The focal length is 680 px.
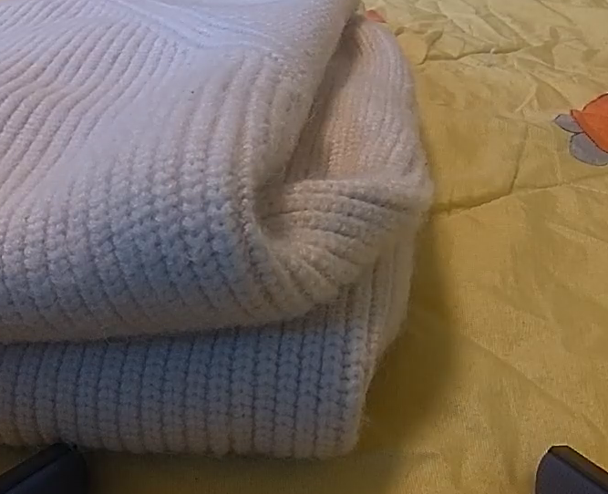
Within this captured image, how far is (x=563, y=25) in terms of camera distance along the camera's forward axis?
1.315 feet

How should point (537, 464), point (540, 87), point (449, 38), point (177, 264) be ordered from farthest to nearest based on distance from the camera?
1. point (449, 38)
2. point (540, 87)
3. point (537, 464)
4. point (177, 264)

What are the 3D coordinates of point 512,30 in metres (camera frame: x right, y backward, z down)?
(0.126, -0.386, -0.133)

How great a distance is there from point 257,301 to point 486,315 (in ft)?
0.29

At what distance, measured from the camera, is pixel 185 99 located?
133 millimetres

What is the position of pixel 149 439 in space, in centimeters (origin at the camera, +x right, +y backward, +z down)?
(-3.1, -13.1, 3.9)

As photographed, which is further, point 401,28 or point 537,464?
point 401,28

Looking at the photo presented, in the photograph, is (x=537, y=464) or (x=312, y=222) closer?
(x=312, y=222)

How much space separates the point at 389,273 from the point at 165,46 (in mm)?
89

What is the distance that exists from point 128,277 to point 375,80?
0.326ft

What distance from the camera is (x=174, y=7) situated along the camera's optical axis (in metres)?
0.20

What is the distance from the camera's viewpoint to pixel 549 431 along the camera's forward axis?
0.490ft

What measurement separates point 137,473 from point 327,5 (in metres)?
0.14

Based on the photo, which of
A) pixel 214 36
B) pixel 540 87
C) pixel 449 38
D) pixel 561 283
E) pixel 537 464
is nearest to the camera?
pixel 537 464

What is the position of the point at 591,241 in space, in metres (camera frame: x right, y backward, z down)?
(0.094, -0.209, -0.003)

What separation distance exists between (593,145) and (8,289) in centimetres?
23.4

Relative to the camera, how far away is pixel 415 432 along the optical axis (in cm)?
15.0

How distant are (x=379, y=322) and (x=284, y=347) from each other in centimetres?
1.9

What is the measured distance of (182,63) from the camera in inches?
6.11

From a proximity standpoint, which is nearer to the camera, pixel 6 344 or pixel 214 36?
pixel 6 344

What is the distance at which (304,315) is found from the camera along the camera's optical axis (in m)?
0.13

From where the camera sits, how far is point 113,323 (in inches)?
4.69

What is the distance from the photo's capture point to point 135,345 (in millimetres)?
128
